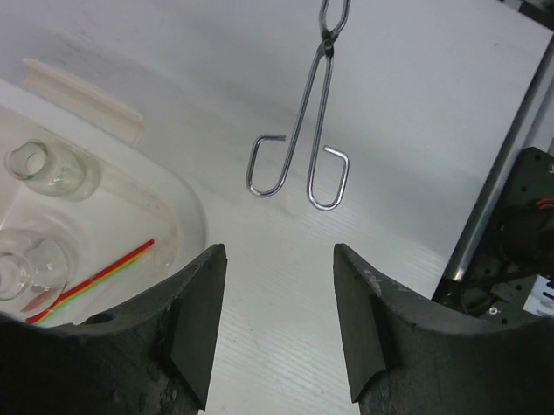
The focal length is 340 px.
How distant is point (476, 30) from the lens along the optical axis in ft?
1.24

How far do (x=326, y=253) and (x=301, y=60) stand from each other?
0.681 ft

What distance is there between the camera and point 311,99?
363 millimetres

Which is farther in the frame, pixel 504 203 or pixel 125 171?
pixel 504 203

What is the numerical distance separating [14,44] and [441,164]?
1.518 feet

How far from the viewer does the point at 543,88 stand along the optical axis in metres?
0.38

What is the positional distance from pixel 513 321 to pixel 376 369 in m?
0.37

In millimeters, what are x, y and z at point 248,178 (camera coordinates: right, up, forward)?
(-29, 30, 354)

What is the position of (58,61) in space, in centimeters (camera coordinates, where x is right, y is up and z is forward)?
(-22.4, 14.9, 34.8)

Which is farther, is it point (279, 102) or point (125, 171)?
point (279, 102)

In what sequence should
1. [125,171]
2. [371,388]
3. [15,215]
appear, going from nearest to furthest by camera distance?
1. [371,388]
2. [125,171]
3. [15,215]

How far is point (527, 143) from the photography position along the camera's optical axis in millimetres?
381

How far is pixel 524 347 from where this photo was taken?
0.120 ft

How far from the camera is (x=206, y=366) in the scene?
0.11 metres

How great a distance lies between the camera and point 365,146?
365 millimetres

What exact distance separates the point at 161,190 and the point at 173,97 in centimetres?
21.1

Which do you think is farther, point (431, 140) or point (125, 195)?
point (431, 140)

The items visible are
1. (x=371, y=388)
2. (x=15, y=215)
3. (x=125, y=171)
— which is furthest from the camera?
(x=15, y=215)

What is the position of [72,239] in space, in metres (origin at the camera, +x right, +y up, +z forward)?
(-0.203, -0.032, 0.341)

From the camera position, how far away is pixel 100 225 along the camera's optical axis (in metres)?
0.34

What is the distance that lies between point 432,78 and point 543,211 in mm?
179

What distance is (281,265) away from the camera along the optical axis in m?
0.36

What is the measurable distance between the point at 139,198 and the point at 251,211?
114 millimetres
